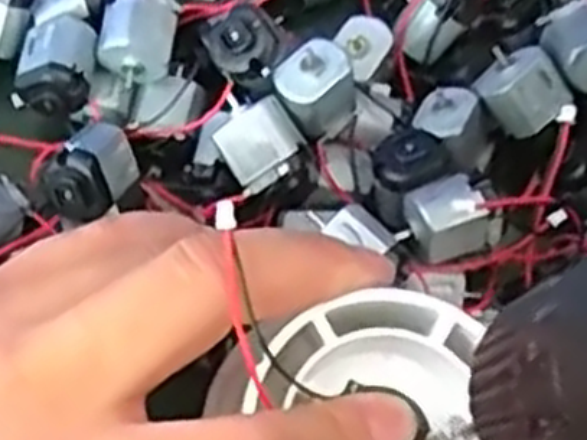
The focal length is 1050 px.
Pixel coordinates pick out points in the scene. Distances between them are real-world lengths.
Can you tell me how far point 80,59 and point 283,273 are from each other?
0.11 m

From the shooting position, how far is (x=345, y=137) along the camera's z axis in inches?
11.07

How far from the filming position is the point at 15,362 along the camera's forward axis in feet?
0.59

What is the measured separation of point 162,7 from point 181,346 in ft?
0.40

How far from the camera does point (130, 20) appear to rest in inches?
10.72

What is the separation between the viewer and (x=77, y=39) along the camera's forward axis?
0.27 metres

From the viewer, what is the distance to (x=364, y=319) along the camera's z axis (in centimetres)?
20.2

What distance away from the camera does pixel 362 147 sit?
284 mm

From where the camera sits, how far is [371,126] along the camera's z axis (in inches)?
11.24

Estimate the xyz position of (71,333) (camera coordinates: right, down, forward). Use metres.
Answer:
(-0.039, 0.020, 0.182)

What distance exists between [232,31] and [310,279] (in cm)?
9.3

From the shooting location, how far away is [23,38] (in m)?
0.28

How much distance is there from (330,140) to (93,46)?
6.8 centimetres

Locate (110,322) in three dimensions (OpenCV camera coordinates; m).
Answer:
(-0.032, 0.018, 0.182)

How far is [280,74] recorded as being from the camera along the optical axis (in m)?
0.27

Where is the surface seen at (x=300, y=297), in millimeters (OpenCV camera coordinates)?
(1, 14, 196)
